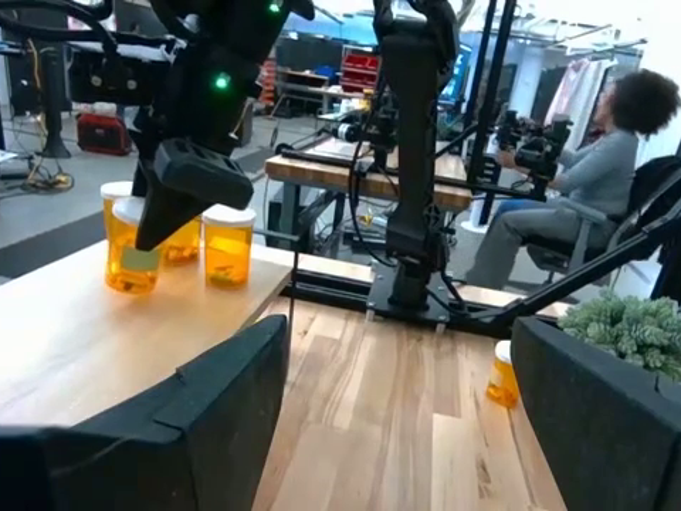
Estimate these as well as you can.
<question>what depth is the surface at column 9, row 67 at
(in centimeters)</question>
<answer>381</answer>
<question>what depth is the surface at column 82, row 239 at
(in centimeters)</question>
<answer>280</answer>
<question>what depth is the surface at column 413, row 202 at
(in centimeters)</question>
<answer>62</answer>
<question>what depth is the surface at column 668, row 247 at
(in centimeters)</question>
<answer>61</answer>
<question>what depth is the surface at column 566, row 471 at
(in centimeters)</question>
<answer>8</answer>
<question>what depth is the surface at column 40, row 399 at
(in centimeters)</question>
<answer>28</answer>
